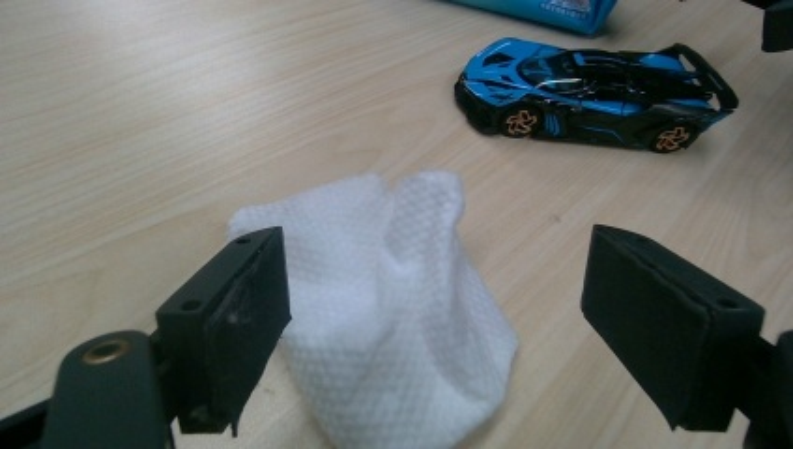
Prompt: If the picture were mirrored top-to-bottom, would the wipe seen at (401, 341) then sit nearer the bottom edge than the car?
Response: no

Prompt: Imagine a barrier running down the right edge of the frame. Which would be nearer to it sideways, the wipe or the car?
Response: the car

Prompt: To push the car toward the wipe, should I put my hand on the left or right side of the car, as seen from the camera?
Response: right

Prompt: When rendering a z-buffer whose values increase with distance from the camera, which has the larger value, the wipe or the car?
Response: the car

